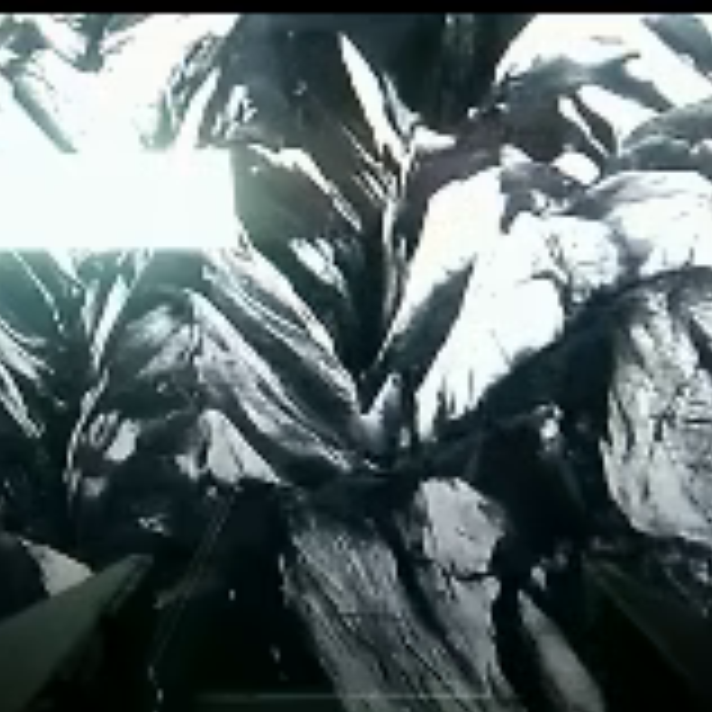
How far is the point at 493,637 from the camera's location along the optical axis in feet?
1.073

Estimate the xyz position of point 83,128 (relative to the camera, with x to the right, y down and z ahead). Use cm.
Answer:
(-7.3, -6.1, 28.4)

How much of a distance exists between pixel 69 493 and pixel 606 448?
166mm

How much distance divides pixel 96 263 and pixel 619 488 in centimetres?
16.6

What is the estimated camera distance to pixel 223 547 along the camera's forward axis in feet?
1.070

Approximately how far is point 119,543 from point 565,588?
0.468 ft

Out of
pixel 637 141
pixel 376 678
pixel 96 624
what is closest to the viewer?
pixel 96 624

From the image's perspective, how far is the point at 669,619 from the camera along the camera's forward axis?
143mm

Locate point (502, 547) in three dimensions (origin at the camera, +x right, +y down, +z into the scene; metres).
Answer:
(0.045, 0.059, 0.316)

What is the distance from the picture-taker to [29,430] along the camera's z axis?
0.318 m

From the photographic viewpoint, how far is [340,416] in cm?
30.6

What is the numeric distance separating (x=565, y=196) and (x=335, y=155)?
0.062 metres

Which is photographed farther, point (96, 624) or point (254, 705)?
point (254, 705)

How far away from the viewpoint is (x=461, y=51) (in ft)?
0.879

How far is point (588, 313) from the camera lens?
0.288 m

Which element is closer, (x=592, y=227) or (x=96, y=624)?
(x=96, y=624)

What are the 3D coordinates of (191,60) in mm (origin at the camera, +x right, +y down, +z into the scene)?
(-43, -76, 275)

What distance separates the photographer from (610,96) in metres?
0.268

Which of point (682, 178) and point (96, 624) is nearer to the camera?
point (96, 624)

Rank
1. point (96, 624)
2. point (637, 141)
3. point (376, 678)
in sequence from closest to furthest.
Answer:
point (96, 624), point (637, 141), point (376, 678)

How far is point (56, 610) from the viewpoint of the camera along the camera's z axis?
0.424 feet

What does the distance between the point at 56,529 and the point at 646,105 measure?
0.216m

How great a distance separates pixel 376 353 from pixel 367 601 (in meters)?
0.085
